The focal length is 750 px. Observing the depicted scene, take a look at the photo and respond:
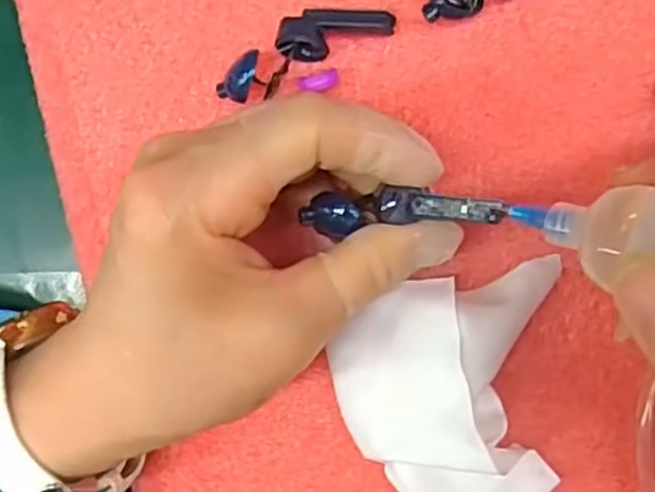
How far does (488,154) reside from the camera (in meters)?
0.226

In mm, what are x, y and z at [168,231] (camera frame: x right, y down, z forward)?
(-35, -3, 172)

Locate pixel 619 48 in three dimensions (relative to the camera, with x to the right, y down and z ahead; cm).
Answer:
(8.7, -5.9, 21.6)

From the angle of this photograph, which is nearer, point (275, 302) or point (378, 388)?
point (275, 302)

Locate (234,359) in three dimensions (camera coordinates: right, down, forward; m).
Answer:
(-0.022, 0.028, 0.187)

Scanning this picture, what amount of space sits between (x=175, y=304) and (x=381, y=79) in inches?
3.83

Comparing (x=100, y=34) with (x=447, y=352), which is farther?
(x=100, y=34)

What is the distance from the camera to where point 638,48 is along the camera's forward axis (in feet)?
0.706

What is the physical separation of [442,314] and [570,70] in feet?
0.272

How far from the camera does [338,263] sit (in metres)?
0.194

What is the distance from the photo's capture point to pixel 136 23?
24.2 cm

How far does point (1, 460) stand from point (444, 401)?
0.121 metres

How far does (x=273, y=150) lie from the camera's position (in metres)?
0.175

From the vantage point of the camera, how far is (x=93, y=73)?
0.247 meters

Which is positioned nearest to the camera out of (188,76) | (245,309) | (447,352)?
(245,309)

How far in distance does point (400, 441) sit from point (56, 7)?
0.174 metres

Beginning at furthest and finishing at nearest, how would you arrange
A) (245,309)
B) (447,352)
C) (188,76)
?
1. (188,76)
2. (447,352)
3. (245,309)

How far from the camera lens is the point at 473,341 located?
0.210m

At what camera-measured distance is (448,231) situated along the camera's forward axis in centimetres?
20.3

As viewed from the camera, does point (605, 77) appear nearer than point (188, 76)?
Yes

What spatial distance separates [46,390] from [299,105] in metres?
0.102

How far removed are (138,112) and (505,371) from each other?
143 mm

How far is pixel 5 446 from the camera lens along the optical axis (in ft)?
0.686
